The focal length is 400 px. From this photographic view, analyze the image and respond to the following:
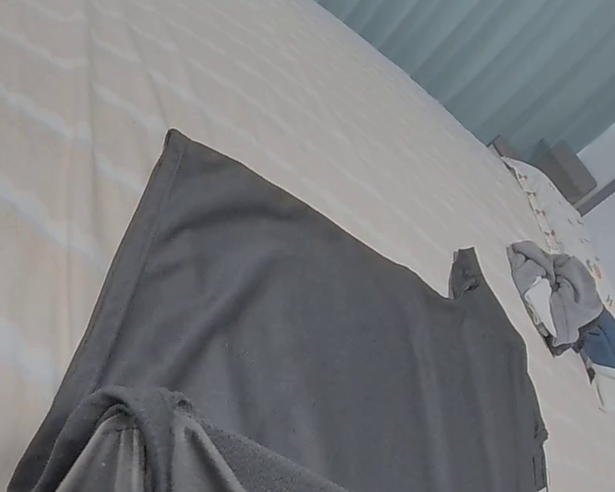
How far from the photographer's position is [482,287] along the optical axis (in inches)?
24.42

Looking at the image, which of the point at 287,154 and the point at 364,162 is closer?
the point at 287,154

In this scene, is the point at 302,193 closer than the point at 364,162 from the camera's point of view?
Yes

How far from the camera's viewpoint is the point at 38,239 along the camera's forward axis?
0.615ft

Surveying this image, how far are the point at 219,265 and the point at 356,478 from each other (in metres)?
0.175

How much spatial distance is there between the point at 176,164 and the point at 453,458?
357 mm

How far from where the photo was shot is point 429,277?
51.7 cm

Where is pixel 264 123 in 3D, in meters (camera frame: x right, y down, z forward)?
(-0.044, -0.138, 0.447)

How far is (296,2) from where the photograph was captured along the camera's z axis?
101.7 cm

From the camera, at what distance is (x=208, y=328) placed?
23.8 centimetres

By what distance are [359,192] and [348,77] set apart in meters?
0.412

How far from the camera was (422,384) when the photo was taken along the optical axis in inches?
14.96

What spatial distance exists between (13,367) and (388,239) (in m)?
0.417

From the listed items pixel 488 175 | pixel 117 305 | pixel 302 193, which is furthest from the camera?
pixel 488 175

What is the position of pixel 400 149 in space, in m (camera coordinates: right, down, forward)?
(0.172, -0.168, 0.738)

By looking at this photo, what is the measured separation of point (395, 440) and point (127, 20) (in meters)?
0.504

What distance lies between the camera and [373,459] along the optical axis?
28.7cm

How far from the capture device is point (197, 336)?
0.754ft

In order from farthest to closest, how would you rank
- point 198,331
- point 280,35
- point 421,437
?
point 280,35 → point 421,437 → point 198,331

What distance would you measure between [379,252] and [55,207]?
0.341 metres

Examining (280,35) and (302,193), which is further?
(280,35)

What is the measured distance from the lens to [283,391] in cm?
25.8

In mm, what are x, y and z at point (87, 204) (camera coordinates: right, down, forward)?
(-136, -26, 222)
